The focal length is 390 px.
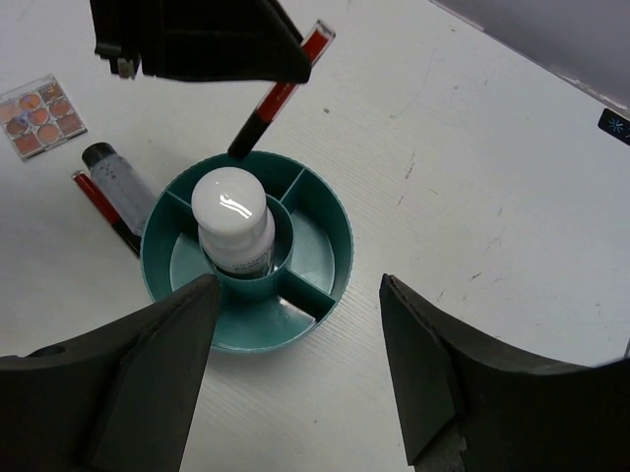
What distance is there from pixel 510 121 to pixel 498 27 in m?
0.15

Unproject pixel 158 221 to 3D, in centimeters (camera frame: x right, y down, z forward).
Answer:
(-11.8, -1.5, 29.0)

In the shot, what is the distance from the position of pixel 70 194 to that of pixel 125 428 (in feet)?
1.16

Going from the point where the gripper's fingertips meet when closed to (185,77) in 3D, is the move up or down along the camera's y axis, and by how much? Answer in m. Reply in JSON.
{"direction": "up", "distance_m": 0.101}

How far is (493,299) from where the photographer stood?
37.9 centimetres

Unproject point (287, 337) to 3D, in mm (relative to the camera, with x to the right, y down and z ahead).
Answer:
(-23, 82, 330)

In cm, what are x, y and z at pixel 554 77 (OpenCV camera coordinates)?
(29.5, -20.3, 46.9)

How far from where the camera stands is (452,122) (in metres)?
0.43

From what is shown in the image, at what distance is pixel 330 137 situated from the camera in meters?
0.41

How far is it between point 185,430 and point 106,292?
0.888 ft

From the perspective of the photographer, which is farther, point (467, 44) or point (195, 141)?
point (467, 44)

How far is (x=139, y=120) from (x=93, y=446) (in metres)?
0.39

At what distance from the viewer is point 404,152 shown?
0.42 metres

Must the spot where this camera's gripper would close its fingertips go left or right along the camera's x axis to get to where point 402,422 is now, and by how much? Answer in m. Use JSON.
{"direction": "right", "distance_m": 0.033}

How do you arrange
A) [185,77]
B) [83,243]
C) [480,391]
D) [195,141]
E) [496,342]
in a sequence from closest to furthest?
[480,391] → [496,342] → [185,77] → [83,243] → [195,141]

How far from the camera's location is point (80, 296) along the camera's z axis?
1.110 feet

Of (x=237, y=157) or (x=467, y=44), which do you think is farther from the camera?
(x=467, y=44)

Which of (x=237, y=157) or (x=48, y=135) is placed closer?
(x=237, y=157)

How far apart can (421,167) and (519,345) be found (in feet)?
0.67

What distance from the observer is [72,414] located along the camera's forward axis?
0.06 metres

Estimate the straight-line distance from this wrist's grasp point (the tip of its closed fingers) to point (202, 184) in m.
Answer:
0.08

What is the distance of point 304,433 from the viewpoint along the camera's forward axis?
32.6 centimetres

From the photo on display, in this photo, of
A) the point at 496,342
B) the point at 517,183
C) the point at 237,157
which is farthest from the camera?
the point at 517,183

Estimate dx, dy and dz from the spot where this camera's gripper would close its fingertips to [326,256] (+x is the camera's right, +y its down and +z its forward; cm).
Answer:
(1.6, -0.4, 19.8)

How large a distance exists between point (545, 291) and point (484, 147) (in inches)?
6.57

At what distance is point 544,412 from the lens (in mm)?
50

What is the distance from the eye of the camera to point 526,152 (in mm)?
433
